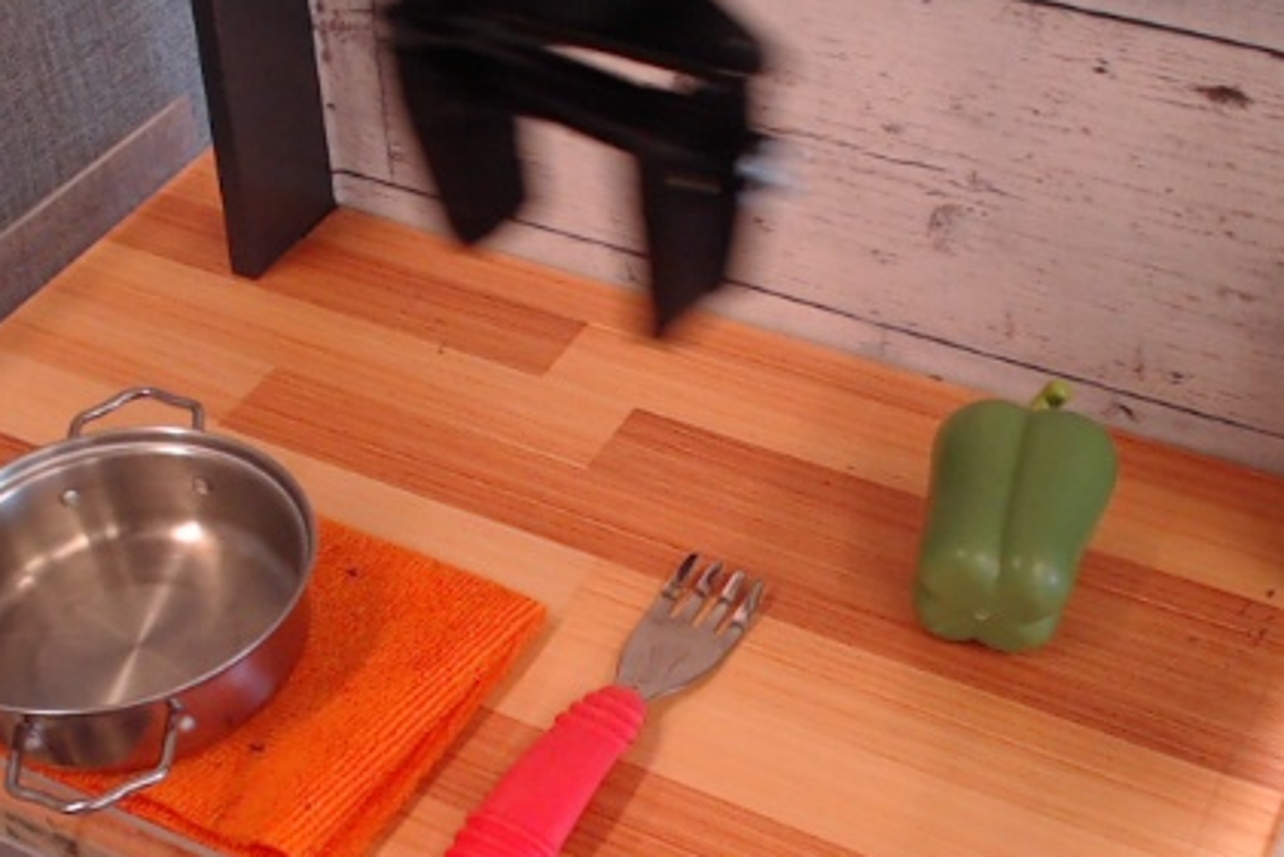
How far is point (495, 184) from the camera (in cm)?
41.7
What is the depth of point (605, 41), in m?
0.35
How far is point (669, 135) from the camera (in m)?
0.35
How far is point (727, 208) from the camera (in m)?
0.38
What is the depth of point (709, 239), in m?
0.38
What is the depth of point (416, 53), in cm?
38.4
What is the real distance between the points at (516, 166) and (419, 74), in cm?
4.1
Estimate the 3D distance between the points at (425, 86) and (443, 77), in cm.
0.4
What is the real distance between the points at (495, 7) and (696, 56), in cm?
4.5
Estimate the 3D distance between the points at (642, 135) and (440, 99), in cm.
6.3
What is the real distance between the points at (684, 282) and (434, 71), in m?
0.07
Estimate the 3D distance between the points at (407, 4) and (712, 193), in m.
0.08
